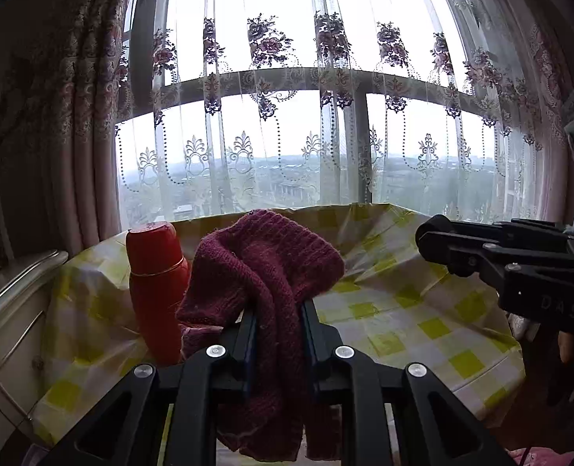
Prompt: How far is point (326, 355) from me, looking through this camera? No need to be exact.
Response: 0.08 m

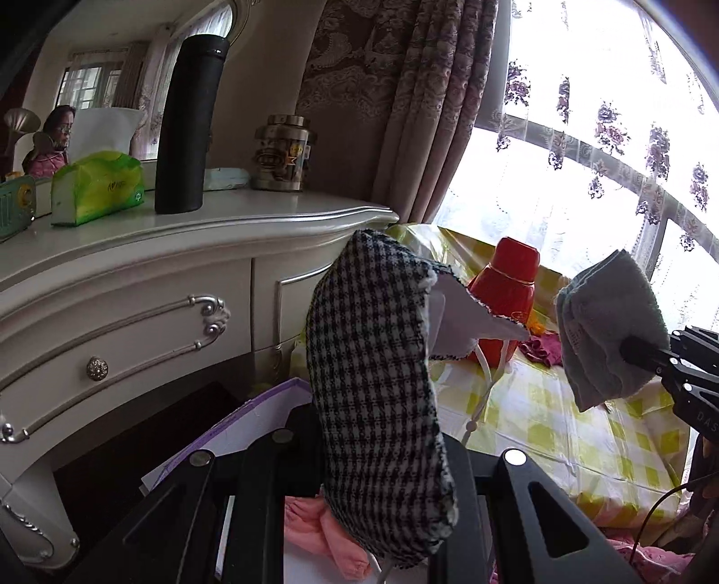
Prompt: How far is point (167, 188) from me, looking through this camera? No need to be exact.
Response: 0.24 m

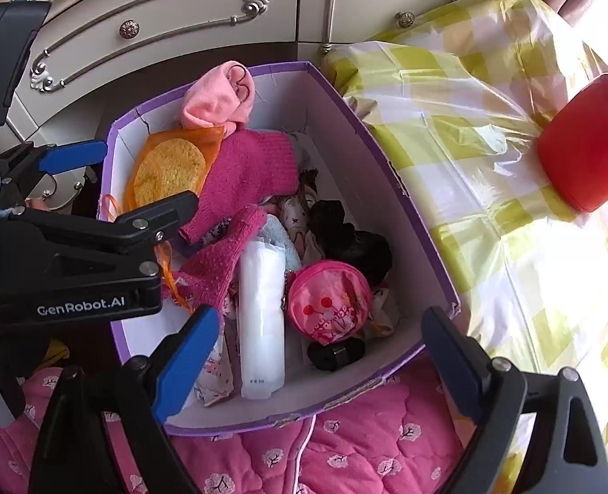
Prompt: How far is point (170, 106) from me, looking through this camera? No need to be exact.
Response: 0.26 m

